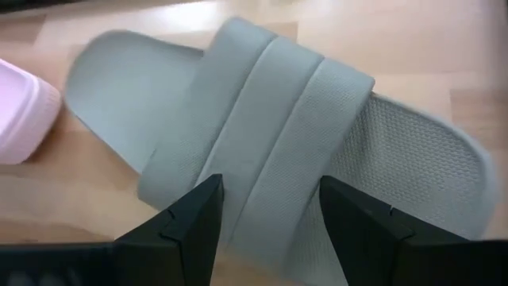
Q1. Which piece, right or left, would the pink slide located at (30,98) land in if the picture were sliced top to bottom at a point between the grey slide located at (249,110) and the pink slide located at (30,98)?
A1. left

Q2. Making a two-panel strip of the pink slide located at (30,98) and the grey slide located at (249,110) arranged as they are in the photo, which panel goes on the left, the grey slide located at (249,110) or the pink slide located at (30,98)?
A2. the pink slide

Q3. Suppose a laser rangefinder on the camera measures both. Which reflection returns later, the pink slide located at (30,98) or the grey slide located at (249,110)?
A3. the pink slide

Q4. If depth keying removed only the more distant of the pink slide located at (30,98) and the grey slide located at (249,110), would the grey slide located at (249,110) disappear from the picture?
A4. no

